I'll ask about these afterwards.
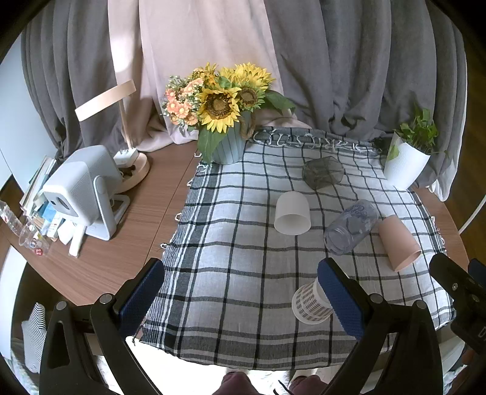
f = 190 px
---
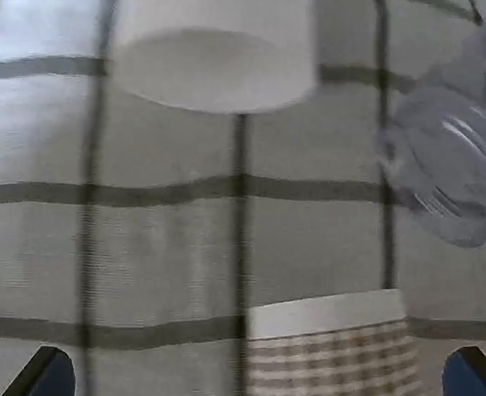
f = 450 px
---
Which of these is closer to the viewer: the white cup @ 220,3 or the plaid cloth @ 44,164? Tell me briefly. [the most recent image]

The white cup sits closer.

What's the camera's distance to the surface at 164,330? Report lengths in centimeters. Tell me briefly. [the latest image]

About 16.2 cm from the camera.

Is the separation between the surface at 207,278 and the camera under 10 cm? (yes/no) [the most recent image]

No.

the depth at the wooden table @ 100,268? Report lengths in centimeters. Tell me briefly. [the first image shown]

That's 31.2 cm.

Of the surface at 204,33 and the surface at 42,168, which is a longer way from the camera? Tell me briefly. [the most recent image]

The surface at 42,168 is further away.

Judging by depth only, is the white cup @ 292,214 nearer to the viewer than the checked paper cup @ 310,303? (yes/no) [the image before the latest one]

No.

